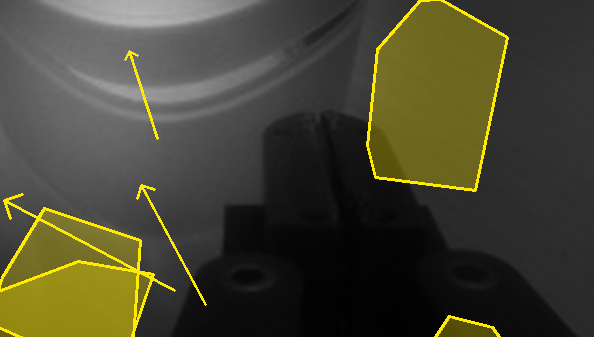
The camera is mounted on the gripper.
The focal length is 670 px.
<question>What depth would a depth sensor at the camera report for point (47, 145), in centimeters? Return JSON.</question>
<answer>{"answer_cm": 13.5}</answer>
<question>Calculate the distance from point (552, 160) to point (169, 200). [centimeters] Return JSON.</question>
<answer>{"answer_cm": 19.4}</answer>
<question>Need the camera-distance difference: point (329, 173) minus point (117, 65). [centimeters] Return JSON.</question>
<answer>{"answer_cm": -2.3}</answer>
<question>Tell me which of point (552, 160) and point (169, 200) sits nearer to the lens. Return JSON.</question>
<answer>{"answer": "point (169, 200)"}</answer>
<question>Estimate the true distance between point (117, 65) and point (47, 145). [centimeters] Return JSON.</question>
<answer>{"answer_cm": 3.2}</answer>
